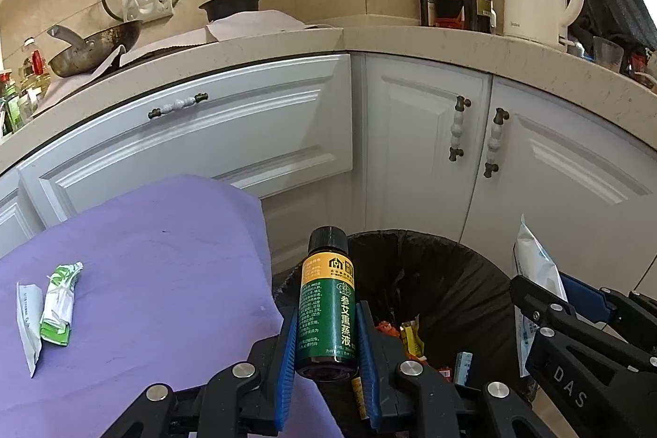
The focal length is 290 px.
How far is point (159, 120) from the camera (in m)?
0.45
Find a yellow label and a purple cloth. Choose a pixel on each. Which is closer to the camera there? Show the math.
Yellow label: at (320, 265), depth: about 12.2 cm
Purple cloth: at (174, 301), depth: about 18.4 cm
Compare the depths: 12.2 < 18.4
Closer: yellow label
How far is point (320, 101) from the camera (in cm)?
59.9
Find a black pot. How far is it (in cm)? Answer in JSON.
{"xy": [234, 2], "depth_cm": 57.4}
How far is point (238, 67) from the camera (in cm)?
49.4
